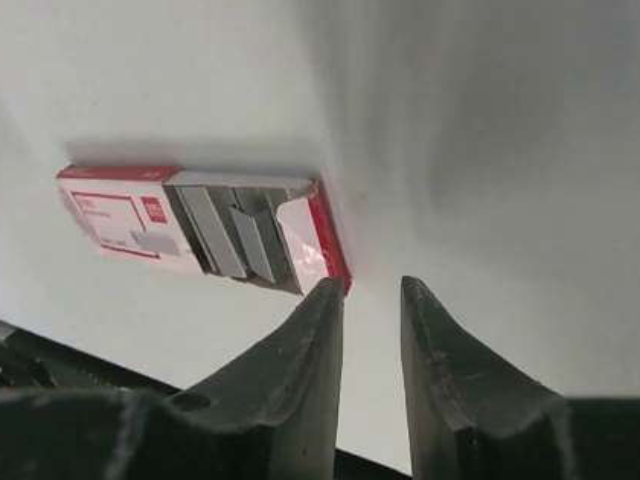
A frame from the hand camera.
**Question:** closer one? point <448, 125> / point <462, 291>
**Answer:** point <448, 125>

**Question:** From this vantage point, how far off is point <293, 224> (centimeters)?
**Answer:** 17.3

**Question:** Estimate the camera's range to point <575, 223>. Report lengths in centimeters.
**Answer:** 12.8

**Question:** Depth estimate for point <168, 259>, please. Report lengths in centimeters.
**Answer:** 22.3

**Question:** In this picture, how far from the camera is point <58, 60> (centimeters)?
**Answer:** 21.3

